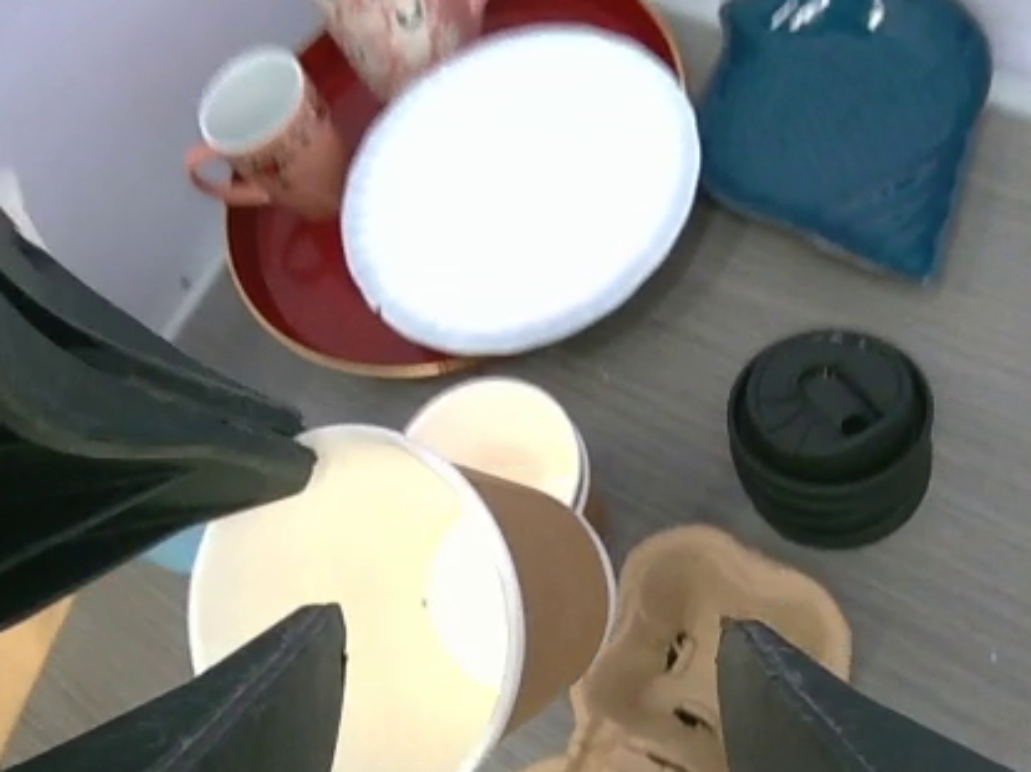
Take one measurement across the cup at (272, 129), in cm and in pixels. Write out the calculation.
Physical size ≈ 8.2 cm
Edges: (199, 117), (342, 141)
Size in pixels = √((342 − 199)² + (141 − 117)²) = 145 px
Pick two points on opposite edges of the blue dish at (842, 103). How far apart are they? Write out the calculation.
Physical size ≈ 14.6 cm
Edges: (715, 74), (970, 143)
Size in pixels = √((970 − 715)² + (143 − 74)²) = 264 px
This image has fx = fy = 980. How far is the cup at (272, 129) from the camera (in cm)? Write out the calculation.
Distance from the camera = focal length × physical size ÷ size in pixels = 980 × 8.2 ÷ 145 = 55.4 cm
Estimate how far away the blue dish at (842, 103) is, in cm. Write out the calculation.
Distance from the camera = focal length × physical size ÷ size in pixels = 980 × 14.6 ÷ 264 = 54.2 cm
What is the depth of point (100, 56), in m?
0.588
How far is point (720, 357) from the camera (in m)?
0.520
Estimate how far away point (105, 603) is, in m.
0.594
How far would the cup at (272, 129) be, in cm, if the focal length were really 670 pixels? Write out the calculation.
Distance from the camera = focal length × physical size ÷ size in pixels = 670 × 8.2 ÷ 145 = 37.9 cm
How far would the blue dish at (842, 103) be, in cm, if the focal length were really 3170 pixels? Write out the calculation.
Distance from the camera = focal length × physical size ÷ size in pixels = 3170 × 14.6 ÷ 264 = 175.3 cm
